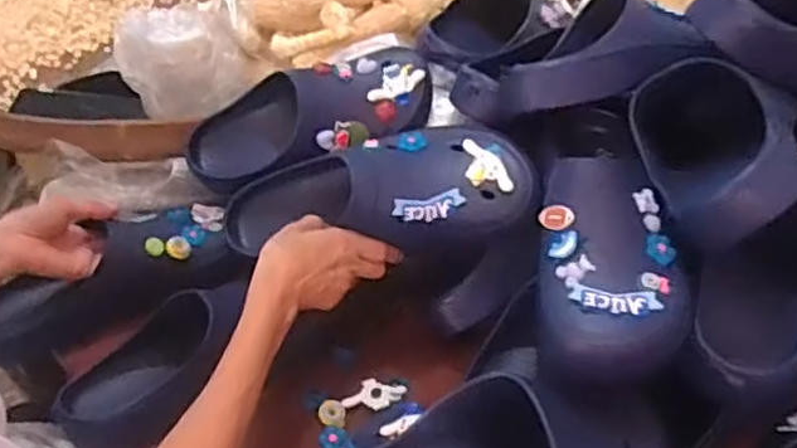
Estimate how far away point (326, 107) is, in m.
0.743
